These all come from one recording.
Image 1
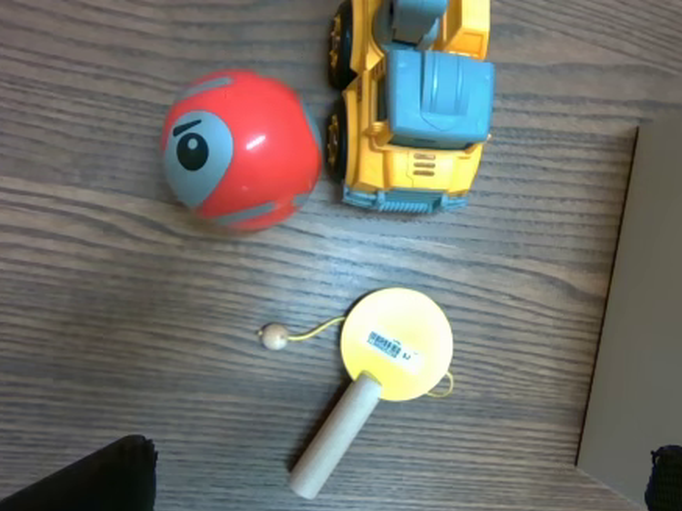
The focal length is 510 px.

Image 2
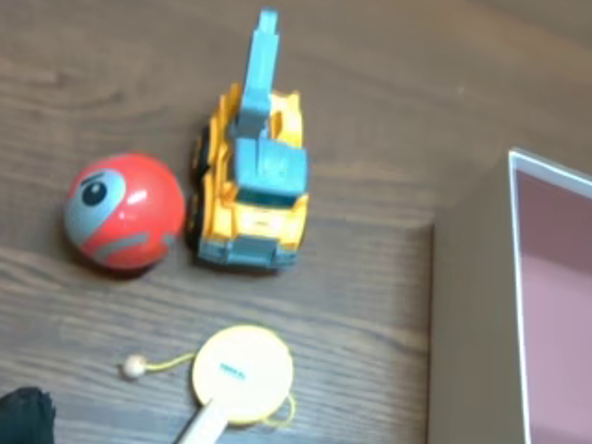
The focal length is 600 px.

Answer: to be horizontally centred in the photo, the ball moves right.
